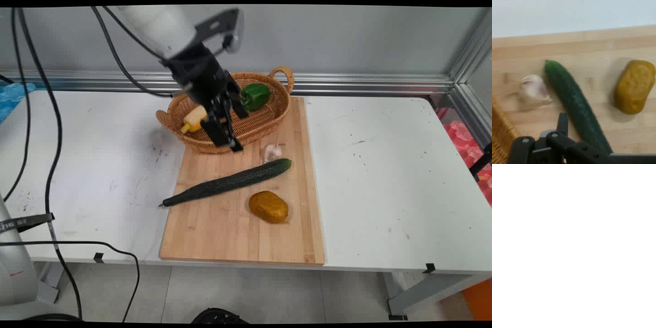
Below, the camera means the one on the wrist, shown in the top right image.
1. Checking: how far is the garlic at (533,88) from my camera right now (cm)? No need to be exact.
37 cm
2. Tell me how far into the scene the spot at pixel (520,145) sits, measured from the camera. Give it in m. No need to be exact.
0.11 m
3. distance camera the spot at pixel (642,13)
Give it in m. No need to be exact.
0.44 m
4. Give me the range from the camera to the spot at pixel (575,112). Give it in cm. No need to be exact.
37 cm
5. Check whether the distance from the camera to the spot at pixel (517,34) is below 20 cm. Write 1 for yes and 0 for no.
0
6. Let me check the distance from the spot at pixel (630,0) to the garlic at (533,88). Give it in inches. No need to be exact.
10 in
